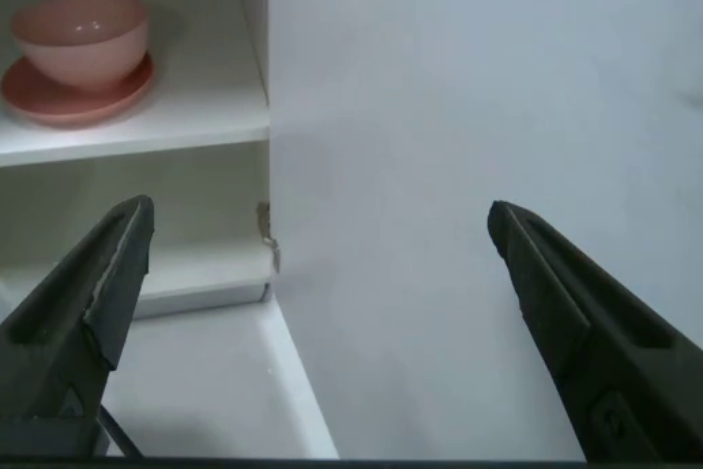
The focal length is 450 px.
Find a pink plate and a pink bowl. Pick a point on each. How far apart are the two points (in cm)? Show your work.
Pink plate: at (61, 107), depth ≈ 49.0 cm
Pink bowl: at (79, 32), depth ≈ 54.4 cm
Gap in the image plane ≈ 10.7 cm
Depth gap = 54.4 − 49.0 = 5.4 cm
Distance = √(gap in the image plane² + depth gap²) = √(10.7² + 5.4²) = 12.0 cm
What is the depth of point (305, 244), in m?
0.49
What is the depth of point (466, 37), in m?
0.17
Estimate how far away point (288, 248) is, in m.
0.57
